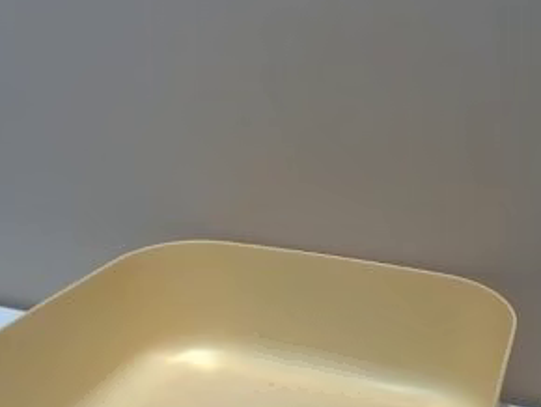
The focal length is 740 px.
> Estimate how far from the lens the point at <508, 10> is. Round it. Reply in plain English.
From the look of it, the point at <508, 10> is 38 cm from the camera.
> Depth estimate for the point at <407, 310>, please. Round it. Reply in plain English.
The point at <407, 310> has a depth from the camera of 43 cm.
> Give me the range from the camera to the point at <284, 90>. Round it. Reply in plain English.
In this image, the depth of the point at <284, 90> is roughly 44 cm.
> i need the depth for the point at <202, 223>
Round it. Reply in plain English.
The point at <202, 223> lies at roughly 49 cm from the camera.
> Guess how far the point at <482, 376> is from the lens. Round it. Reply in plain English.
The camera sees the point at <482, 376> at a depth of 40 cm.
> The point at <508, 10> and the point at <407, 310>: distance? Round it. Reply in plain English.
Between the point at <508, 10> and the point at <407, 310>, the distance is 18 cm.
